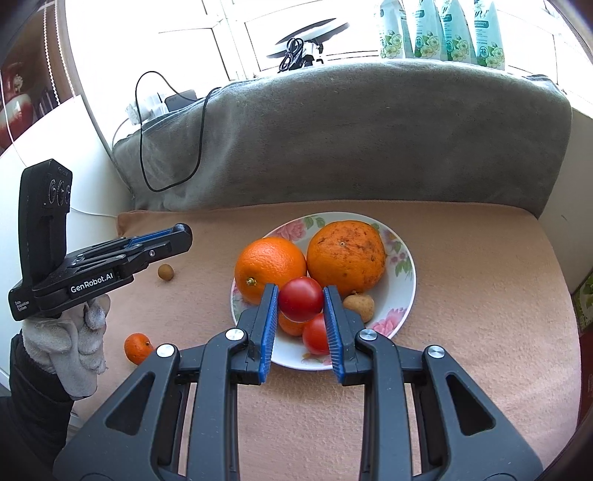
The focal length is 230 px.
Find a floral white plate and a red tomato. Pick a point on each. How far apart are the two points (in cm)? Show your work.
Floral white plate: at (394, 293), depth ~ 18.7 cm
Red tomato: at (301, 294), depth ~ 11.4 cm
Gap across the image ~ 8.7 cm
Depth gap = 18.7 - 11.4 = 7.3 cm
Distance = sqrt(gap across the image**2 + depth gap**2) = sqrt(8.7**2 + 7.3**2) = 11.4 cm
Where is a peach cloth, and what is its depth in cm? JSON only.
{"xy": [460, 304], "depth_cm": 17.3}
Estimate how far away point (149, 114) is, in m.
0.313
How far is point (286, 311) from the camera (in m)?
0.115
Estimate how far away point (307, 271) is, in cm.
20.9
